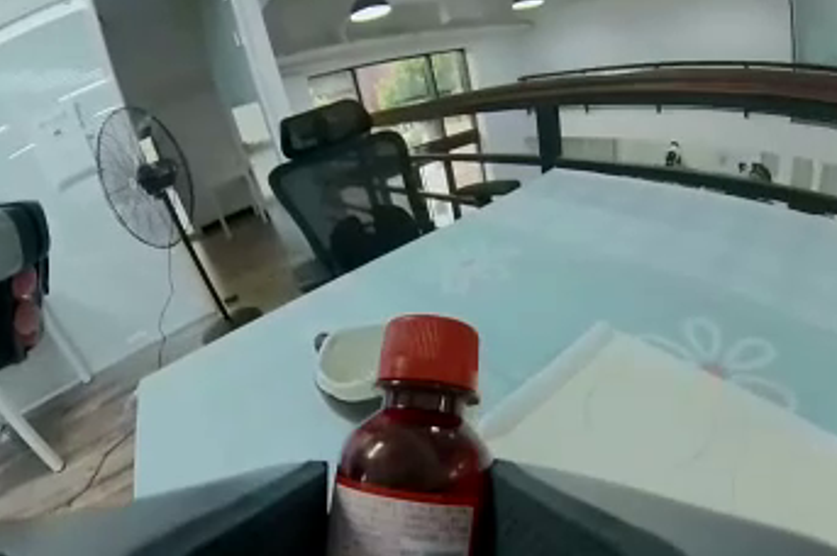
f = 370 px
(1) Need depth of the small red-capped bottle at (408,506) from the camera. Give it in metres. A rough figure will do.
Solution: Around 0.08 metres.
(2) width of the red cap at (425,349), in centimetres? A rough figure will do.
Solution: Around 2 centimetres.
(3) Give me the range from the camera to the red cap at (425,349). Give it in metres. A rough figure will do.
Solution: Around 0.10 metres.
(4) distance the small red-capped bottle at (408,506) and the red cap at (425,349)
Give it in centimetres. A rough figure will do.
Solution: Around 4 centimetres.
